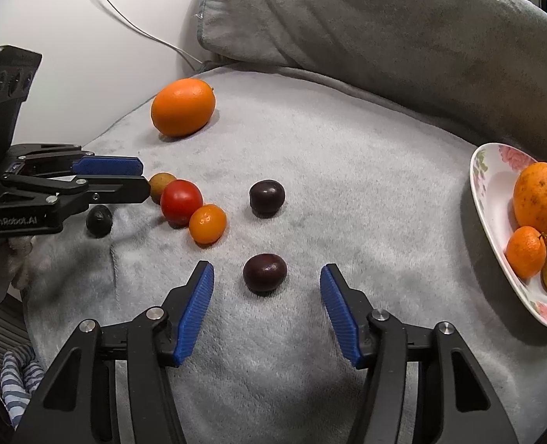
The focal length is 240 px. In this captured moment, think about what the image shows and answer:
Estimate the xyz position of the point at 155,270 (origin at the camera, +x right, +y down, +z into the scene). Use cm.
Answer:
(-7.9, 3.3, 14.4)

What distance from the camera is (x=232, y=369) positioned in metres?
0.10

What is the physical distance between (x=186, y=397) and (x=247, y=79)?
0.38m

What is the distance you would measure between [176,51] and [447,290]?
0.49m

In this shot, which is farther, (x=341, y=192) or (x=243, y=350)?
(x=341, y=192)

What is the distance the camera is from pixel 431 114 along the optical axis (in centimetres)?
21.4

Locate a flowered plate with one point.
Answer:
(490, 210)

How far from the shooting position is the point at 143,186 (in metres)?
0.14

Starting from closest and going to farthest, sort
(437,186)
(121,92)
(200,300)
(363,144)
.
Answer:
(200,300)
(437,186)
(363,144)
(121,92)

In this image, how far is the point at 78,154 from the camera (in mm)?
137

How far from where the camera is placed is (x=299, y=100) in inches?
10.14

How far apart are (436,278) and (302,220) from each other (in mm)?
99

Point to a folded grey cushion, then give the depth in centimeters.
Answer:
(360,20), 17.7 centimeters

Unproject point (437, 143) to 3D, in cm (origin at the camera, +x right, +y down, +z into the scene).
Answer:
(16.6, -7.5, 19.1)

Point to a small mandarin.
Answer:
(525, 251)

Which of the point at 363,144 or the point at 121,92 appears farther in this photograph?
the point at 121,92

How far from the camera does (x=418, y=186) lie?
16.4 centimetres

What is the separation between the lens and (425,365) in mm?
61

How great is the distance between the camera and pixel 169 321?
69 mm

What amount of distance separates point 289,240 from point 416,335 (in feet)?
0.32
